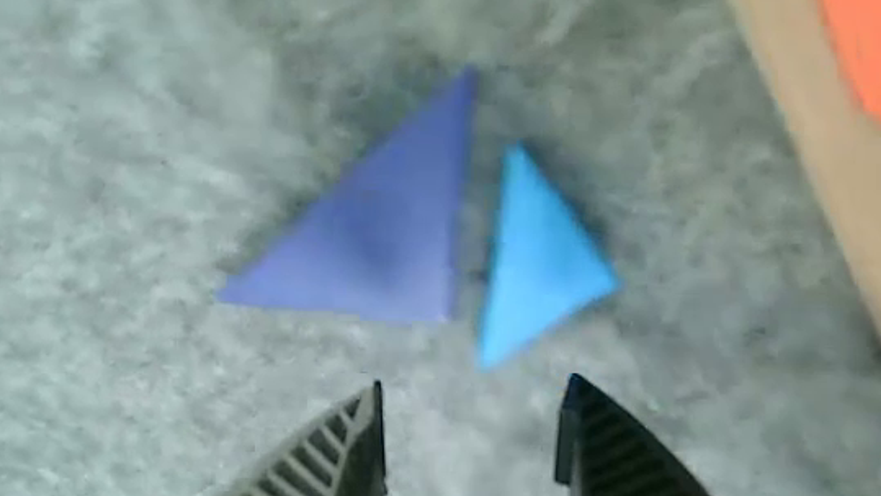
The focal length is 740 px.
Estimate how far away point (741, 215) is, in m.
0.147
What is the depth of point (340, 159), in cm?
13.9
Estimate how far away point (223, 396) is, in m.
0.163
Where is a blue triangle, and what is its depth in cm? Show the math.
Position in the image: (368, 254)
Edge pixels: (341, 179), (452, 301)
Span in the image = sqrt((452 - 341)^2 + (301 - 179)^2) = 165 px
Actual span: about 3.0 cm
Distance = focal length * actual span / span in the image = 740 * 3.0 / 165 = 13.5 cm
